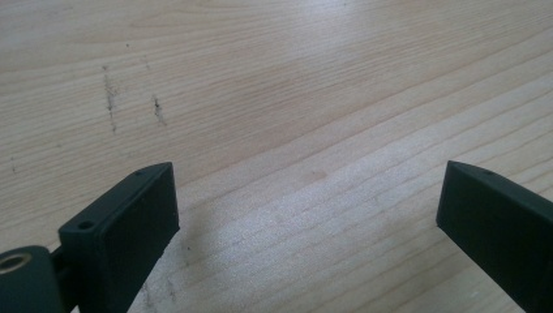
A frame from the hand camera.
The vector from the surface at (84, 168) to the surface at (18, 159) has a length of 30 mm.
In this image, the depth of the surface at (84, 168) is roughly 120 mm.
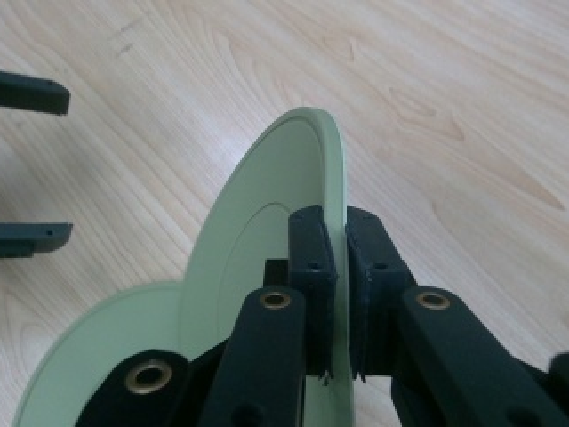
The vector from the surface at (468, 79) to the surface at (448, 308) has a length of 244 mm.
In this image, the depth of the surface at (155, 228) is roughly 255 mm.
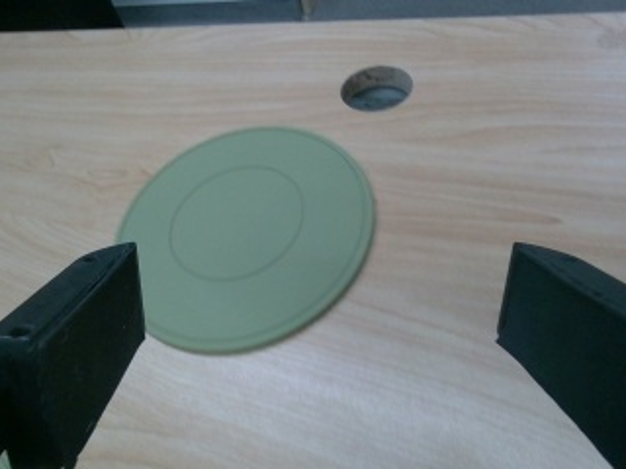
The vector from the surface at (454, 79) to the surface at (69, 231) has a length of 281 mm.
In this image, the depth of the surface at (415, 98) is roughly 289 mm.
